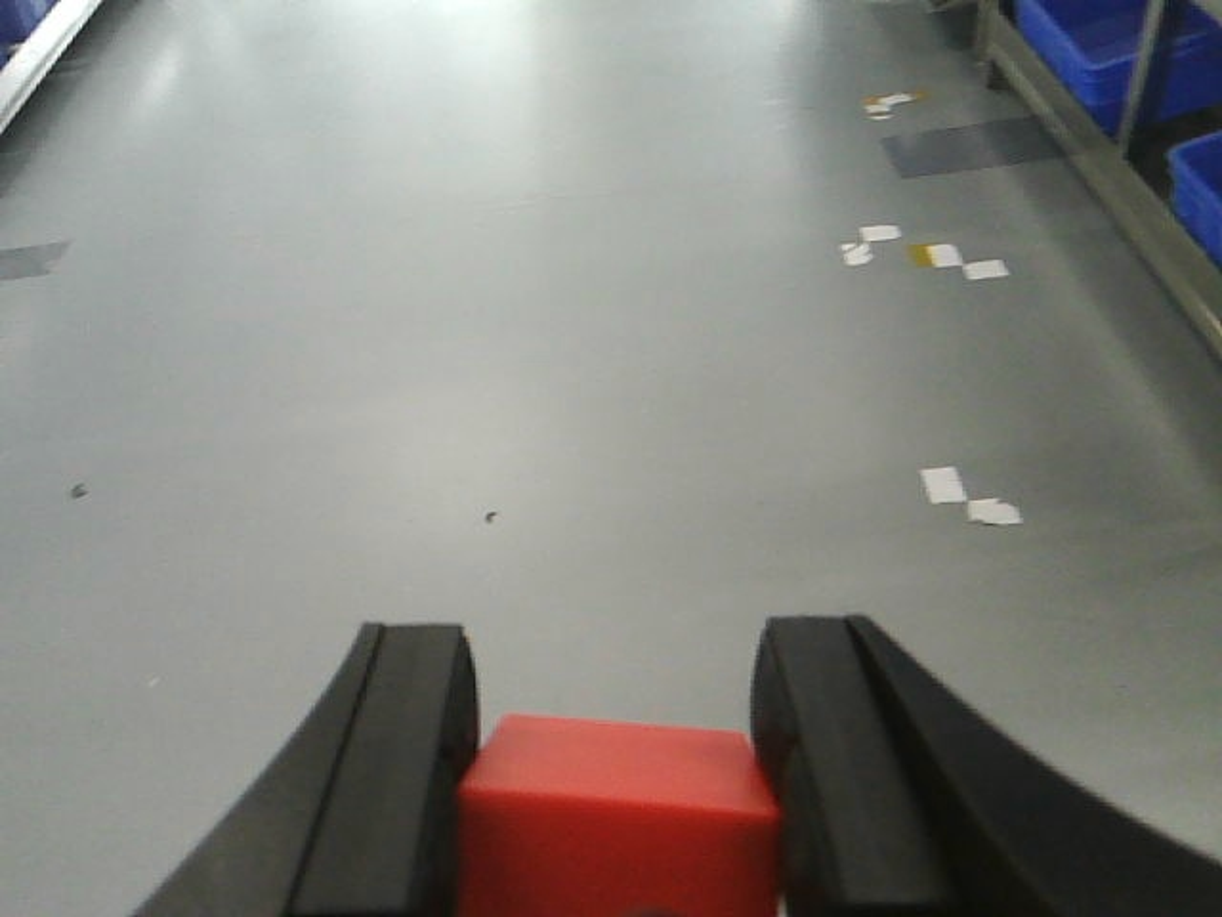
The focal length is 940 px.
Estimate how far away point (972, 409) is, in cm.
148.5
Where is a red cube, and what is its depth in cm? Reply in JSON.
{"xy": [587, 820], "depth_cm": 10.7}
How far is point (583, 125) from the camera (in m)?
2.269
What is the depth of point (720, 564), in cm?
134.1
